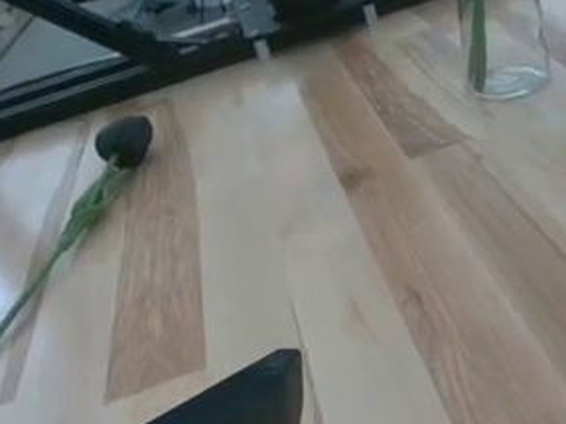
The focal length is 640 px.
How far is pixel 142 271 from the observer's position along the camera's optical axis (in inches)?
14.71

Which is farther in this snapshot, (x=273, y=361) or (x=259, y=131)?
(x=259, y=131)

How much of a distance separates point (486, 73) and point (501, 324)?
224 mm

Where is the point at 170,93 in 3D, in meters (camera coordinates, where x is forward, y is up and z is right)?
(0.618, 0.105, -0.097)

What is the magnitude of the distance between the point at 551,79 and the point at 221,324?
0.271 m

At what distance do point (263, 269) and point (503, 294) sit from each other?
128 mm

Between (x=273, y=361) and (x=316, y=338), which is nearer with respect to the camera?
(x=273, y=361)

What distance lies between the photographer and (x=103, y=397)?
294 mm

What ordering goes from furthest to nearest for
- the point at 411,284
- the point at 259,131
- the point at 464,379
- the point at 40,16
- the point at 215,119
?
the point at 40,16
the point at 215,119
the point at 259,131
the point at 411,284
the point at 464,379

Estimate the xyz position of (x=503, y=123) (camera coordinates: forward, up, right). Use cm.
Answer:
(38.4, 5.6, 13.6)

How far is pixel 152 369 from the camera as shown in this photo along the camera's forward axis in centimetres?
30.0

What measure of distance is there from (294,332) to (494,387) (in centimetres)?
9.6

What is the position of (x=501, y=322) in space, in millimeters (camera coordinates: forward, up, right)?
(248, -45, 89)

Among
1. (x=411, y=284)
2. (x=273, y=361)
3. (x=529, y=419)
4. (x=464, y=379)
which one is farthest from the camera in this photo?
(x=411, y=284)

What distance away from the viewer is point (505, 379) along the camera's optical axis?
0.223 m

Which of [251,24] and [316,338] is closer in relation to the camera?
[316,338]

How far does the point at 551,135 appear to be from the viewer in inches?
13.97

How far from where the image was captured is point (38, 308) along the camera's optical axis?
0.375 meters

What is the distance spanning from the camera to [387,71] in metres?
0.507

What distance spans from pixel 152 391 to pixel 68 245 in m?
0.167

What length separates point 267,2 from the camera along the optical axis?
67.8cm

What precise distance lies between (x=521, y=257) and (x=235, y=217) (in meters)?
0.176

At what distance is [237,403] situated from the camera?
3.28 inches
